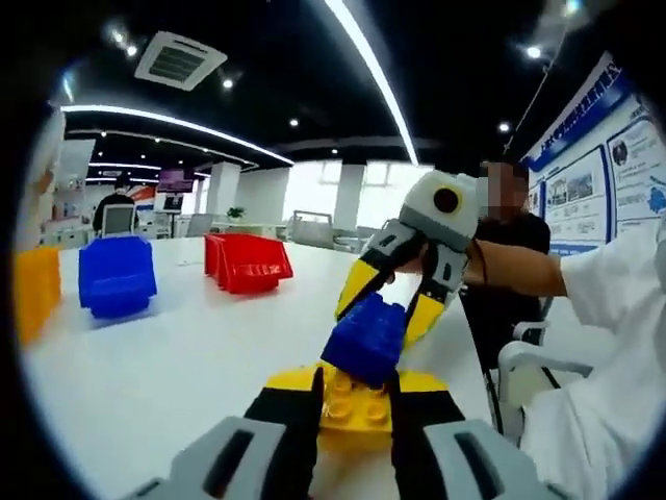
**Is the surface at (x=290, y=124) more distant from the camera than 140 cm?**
yep

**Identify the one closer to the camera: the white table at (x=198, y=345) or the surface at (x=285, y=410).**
the surface at (x=285, y=410)

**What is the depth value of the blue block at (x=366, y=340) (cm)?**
10 cm

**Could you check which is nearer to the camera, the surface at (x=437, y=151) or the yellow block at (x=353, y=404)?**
the yellow block at (x=353, y=404)

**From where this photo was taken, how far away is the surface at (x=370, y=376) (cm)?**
10 cm

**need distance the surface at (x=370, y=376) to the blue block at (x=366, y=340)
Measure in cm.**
2 cm

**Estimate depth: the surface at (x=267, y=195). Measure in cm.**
511 cm

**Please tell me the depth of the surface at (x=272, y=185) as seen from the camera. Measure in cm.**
507 cm

